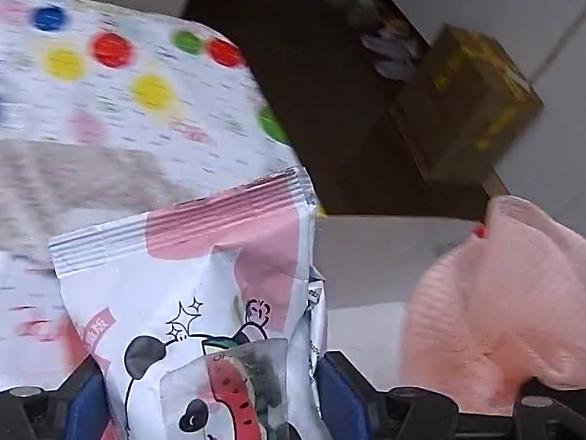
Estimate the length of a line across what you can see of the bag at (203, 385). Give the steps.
Physical size ≈ 5.2 cm
Endpoints: (111, 412), (319, 352)
Size in pixels = sqrt((319 - 111)^2 + (412 - 352)^2) = 216 px
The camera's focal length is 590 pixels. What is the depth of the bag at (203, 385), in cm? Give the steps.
Depth = focal length * physical size / size in pixels = 590 * 5.2 / 216 = 14.2 cm
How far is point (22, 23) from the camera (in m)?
0.51
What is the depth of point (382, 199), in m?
1.72
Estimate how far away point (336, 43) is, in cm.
222.9
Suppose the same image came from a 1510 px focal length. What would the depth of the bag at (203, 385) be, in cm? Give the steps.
Depth = focal length * physical size / size in pixels = 1510 * 5.2 / 216 = 36.4 cm
